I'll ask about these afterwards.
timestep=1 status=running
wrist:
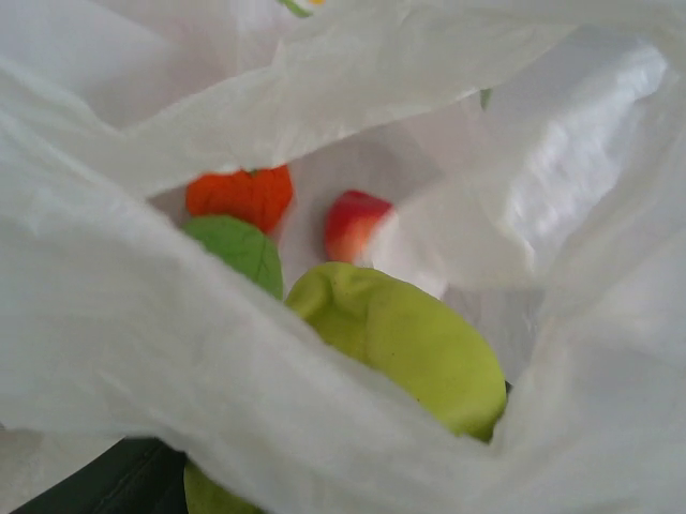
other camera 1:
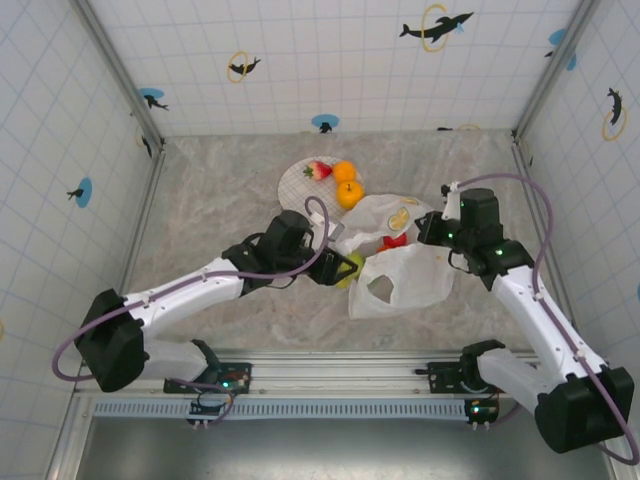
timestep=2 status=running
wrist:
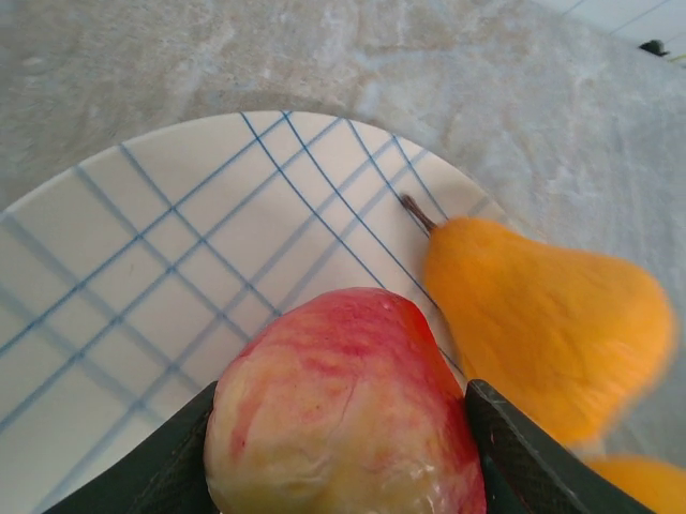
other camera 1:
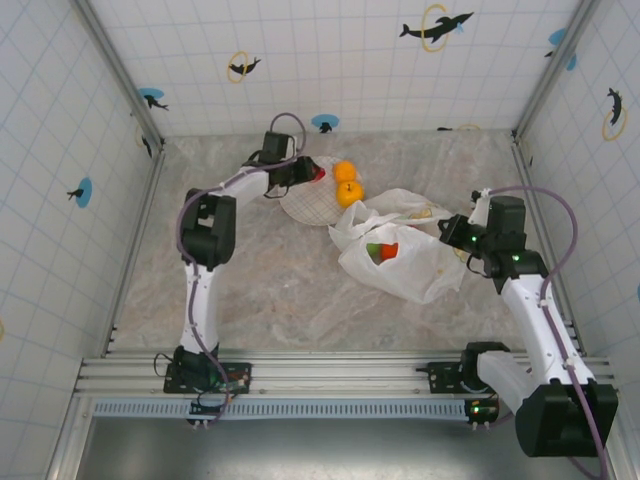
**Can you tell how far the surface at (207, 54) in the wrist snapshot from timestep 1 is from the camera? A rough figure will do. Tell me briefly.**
28 centimetres.

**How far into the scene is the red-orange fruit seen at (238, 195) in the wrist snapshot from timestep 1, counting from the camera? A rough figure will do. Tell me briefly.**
Maybe 24 centimetres.

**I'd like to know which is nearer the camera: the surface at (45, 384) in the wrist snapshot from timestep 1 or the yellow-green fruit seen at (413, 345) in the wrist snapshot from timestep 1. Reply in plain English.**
the yellow-green fruit seen at (413, 345) in the wrist snapshot from timestep 1

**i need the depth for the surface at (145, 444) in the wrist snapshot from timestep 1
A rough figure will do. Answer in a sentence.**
The camera is 7 centimetres from the surface at (145, 444) in the wrist snapshot from timestep 1.

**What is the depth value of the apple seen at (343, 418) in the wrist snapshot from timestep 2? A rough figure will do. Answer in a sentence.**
I'd say 6 centimetres.

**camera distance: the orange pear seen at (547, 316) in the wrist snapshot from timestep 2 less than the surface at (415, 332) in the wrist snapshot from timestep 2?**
no

